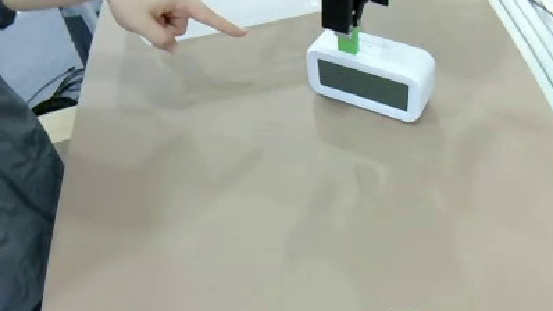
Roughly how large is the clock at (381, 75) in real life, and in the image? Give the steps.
Real size ≈ 13.9 cm
Opposite edges: (309, 52), (431, 91)
Size in the image = √((431 − 309)² + (91 − 52)²) = 128 px
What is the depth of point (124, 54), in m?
0.722
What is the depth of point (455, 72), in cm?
56.3
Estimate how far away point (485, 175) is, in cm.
48.2
